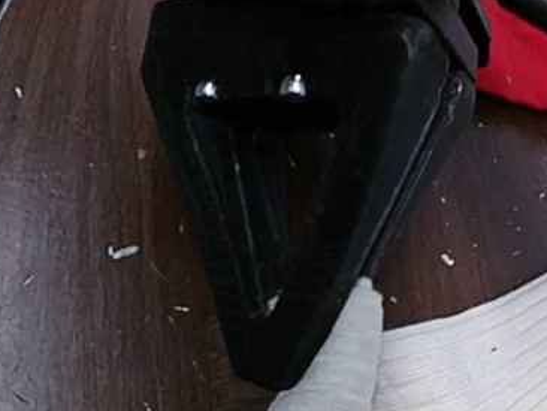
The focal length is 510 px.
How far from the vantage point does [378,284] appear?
147 millimetres

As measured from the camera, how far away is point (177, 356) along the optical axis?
11.9 centimetres

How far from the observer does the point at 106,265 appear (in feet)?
0.411

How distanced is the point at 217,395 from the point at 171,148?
0.195ft

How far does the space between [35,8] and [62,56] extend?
29 millimetres

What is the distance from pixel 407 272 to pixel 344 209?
70 mm

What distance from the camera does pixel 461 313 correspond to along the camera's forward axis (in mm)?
149

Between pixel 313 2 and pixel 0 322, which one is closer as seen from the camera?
pixel 313 2

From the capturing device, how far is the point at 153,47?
108 mm

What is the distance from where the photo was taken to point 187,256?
0.134m

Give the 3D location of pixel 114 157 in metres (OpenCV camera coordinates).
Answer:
(-0.046, -0.014, 0.142)

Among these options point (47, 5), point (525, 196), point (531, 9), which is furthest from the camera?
point (525, 196)

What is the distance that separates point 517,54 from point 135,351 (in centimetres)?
21.3

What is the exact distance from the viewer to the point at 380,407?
12.5 cm

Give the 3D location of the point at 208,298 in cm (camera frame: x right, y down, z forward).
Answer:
(-1.7, 2.4, 12.9)

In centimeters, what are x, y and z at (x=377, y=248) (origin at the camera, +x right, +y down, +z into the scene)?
(2.2, 0.9, 10.7)

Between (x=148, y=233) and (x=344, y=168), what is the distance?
66mm

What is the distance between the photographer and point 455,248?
0.534 feet

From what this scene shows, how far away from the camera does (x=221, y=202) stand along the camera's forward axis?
4.19 inches

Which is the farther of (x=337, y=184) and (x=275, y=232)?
(x=275, y=232)

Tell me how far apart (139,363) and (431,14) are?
0.099 metres

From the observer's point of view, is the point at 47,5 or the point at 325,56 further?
the point at 47,5

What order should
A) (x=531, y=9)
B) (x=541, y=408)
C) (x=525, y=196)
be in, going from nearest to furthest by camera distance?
(x=531, y=9), (x=541, y=408), (x=525, y=196)
